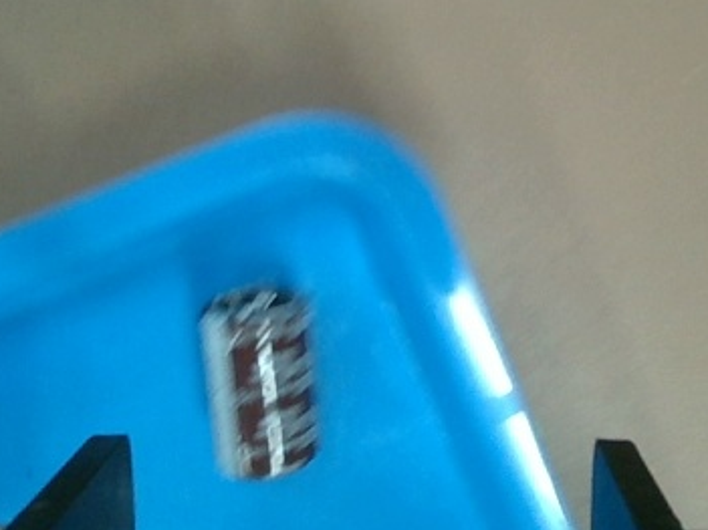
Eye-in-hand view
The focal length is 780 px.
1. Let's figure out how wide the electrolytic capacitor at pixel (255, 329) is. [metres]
0.028 m, roughly.
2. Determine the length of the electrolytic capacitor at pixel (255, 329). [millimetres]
I'd put the electrolytic capacitor at pixel (255, 329) at 53 mm.
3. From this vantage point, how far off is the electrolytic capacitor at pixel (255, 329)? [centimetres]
I'd estimate 20.9 cm.
